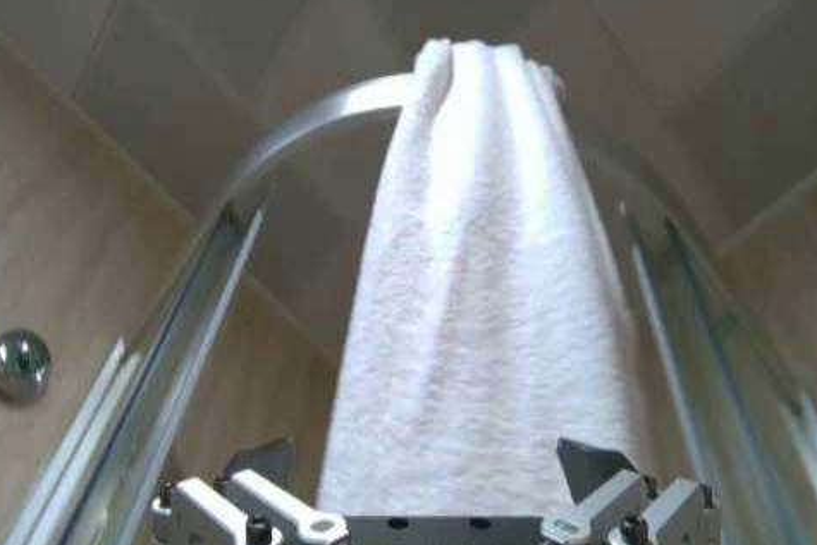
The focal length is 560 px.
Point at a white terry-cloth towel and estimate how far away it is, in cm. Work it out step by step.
Pixel: (489, 339)
Edge pixels: (362, 267), (627, 313)
Size in the image = √((627 − 362)² + (313 − 267)²) = 269 px
True size ≈ 17.1 cm
Depth = focal length × true size / size in the image = 560 × 17.1 / 269 = 35.6 cm
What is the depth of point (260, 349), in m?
1.327
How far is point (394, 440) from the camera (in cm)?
27.0
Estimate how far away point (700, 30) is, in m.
1.030
